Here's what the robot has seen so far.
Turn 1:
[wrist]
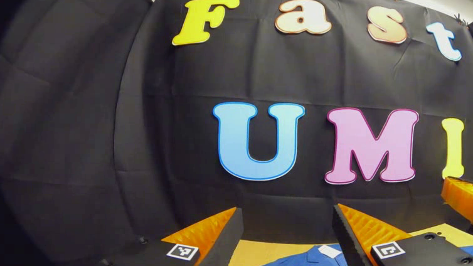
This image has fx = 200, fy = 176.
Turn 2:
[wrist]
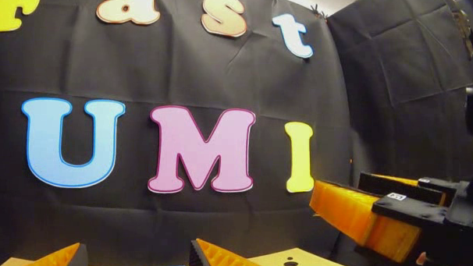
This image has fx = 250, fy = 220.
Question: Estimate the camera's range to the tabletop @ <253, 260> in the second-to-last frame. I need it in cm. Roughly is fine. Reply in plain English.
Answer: The tabletop @ <253, 260> in the second-to-last frame is at a depth of 56 centimeters.

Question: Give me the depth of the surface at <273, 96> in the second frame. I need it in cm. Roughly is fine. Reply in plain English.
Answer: The surface at <273, 96> in the second frame sits 95 centimeters from the camera.

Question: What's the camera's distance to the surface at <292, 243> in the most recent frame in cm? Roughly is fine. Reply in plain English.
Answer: The distance between the lens and the surface at <292, 243> in the most recent frame is 96 centimeters.

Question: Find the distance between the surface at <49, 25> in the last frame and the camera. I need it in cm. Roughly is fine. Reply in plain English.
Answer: The z-distance from the camera to the surface at <49, 25> in the last frame is 60 centimeters.

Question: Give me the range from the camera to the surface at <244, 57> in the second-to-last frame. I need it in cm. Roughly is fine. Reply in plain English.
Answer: In camera coordinates, the surface at <244, 57> in the second-to-last frame has a depth of 72 centimeters.

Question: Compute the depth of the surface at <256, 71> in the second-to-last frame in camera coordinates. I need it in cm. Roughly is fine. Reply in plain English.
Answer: The surface at <256, 71> in the second-to-last frame appears at a camera distance of 71 centimeters.

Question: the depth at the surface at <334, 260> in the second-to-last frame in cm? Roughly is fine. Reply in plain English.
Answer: Along the camera's viewing axis, the surface at <334, 260> in the second-to-last frame is 46 centimeters out.

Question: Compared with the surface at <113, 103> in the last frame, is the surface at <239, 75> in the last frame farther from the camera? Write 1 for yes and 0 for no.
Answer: 1

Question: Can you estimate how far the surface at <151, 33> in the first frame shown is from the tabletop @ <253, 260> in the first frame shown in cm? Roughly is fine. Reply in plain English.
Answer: The distance separating the tabletop @ <253, 260> in the first frame shown and the surface at <151, 33> in the first frame shown is roughly 120 centimeters.

